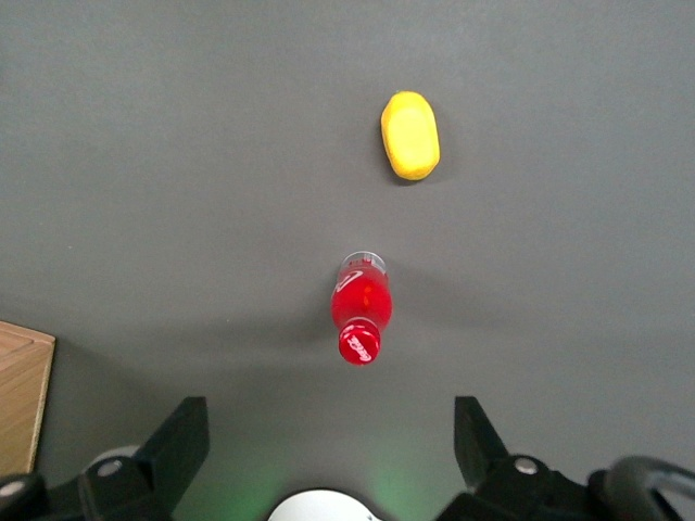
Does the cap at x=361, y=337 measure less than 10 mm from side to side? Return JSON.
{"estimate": false}
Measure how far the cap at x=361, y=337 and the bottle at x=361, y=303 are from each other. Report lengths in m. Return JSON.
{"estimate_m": 0.041}
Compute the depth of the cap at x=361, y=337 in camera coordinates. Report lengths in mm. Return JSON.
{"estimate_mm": 274}
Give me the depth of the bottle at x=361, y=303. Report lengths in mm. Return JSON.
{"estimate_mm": 311}
